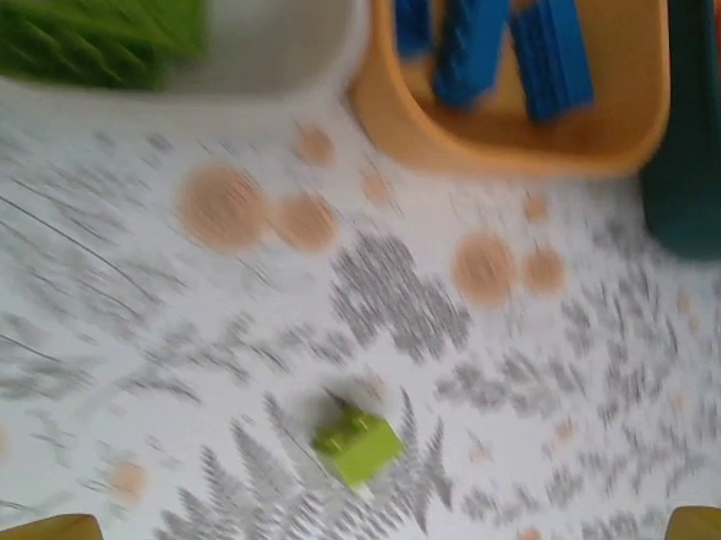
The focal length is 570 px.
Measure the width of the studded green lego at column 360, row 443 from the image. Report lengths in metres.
0.031
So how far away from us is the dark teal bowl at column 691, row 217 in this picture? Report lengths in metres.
0.323
